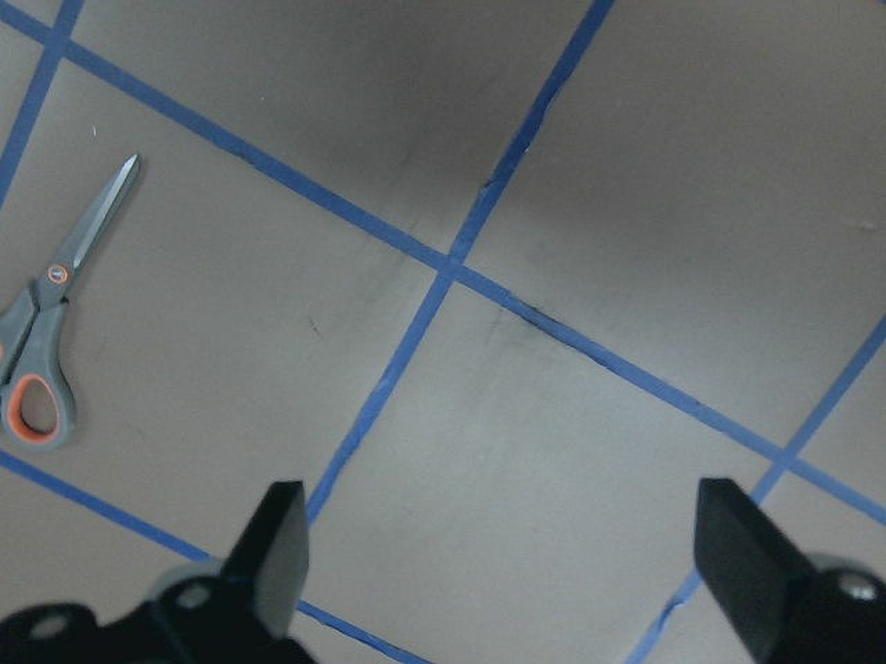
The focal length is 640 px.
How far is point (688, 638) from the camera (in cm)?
40.0
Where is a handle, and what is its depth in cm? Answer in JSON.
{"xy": [38, 360], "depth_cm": 36.1}
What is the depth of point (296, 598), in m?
0.126
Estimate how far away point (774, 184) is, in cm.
35.6
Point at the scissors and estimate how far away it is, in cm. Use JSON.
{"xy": [32, 321], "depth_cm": 35.9}
